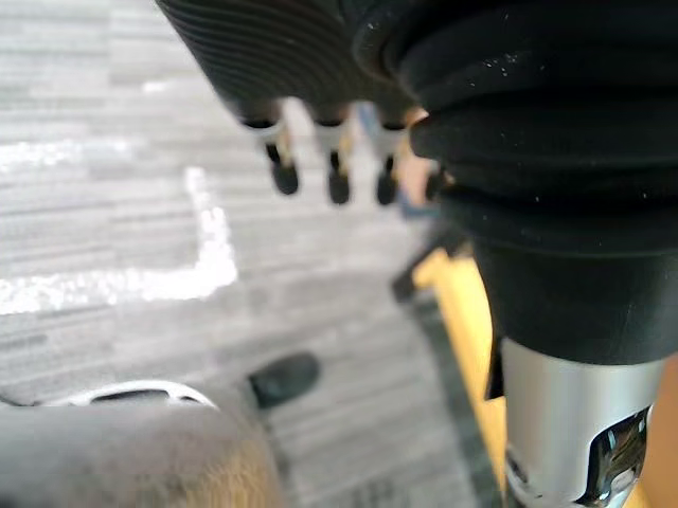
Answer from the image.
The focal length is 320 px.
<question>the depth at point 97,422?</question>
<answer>approximately 4.2 inches</answer>
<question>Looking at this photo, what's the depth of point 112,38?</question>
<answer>approximately 26.5 inches</answer>
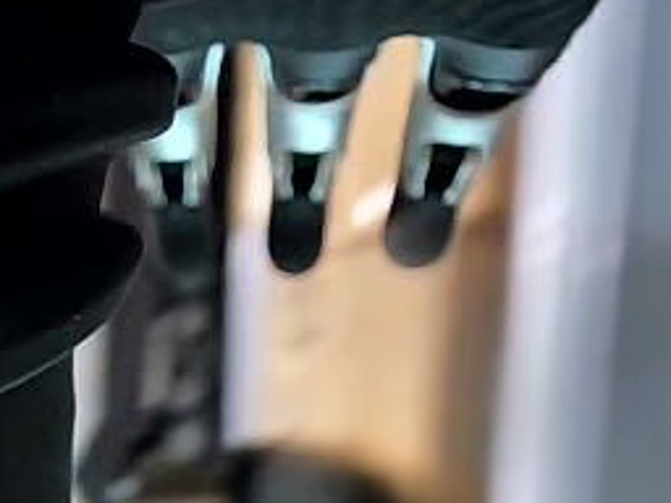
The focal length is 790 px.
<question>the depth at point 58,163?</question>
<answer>approximately 2.3 inches</answer>
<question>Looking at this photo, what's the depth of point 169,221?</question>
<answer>approximately 6.5 inches</answer>
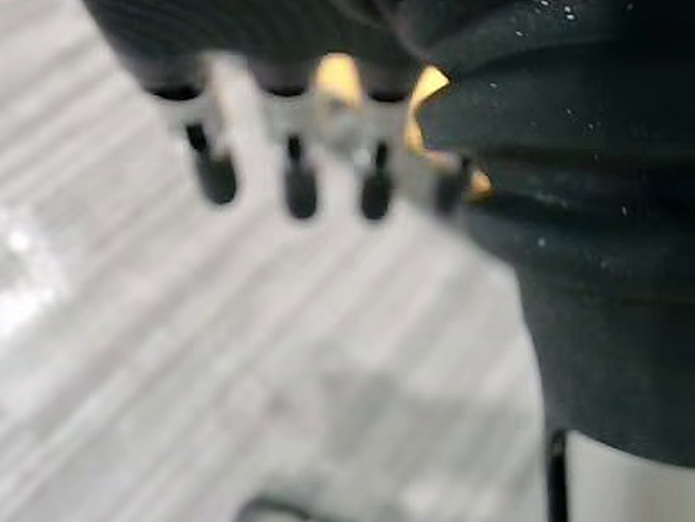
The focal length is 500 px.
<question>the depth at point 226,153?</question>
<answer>approximately 6.7 inches</answer>
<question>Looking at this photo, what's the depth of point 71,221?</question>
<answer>approximately 24.4 inches</answer>
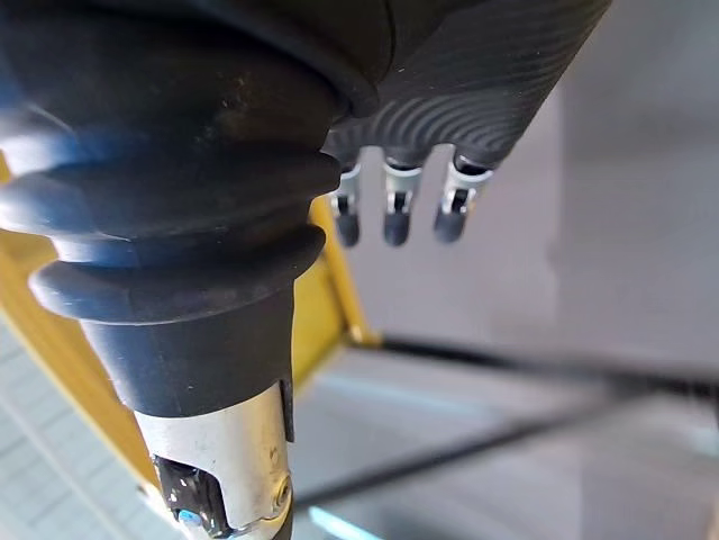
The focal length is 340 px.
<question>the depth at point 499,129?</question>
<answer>approximately 3.7 inches</answer>
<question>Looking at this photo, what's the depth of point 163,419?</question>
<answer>approximately 3.0 inches</answer>
